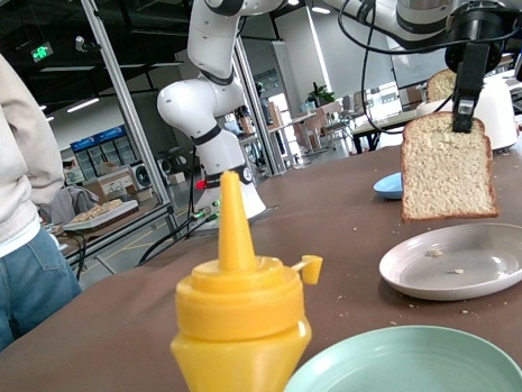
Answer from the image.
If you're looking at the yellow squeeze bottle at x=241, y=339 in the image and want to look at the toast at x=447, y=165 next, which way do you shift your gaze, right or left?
right
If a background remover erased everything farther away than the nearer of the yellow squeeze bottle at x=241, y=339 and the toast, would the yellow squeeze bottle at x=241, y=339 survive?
yes
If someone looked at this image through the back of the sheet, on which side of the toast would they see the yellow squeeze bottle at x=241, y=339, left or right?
right
